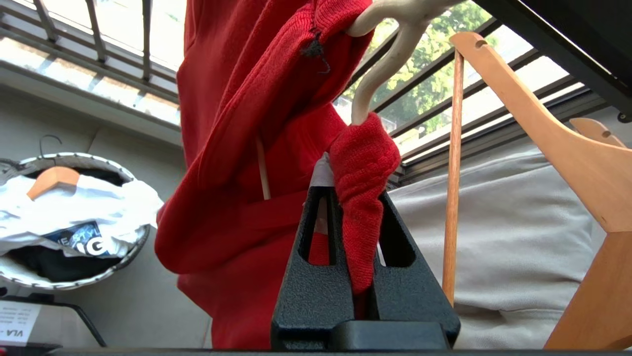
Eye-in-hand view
Is it more than 200 cm from the camera to the surface at (140, 114)?
no
How far from the camera would you say the surface at (114, 121) is?
approx. 104.5 cm
When you look at this photo, can you tell me which of the two, the surface at (120, 315) or the surface at (521, 15), is positioned farther away from the camera that took it?
the surface at (120, 315)
Of the two, the surface at (116, 302) and the surface at (572, 256), which one is farther back?
the surface at (116, 302)
Please estimate how far the surface at (58, 182) lies from the surface at (521, 15).
approx. 106.0 cm
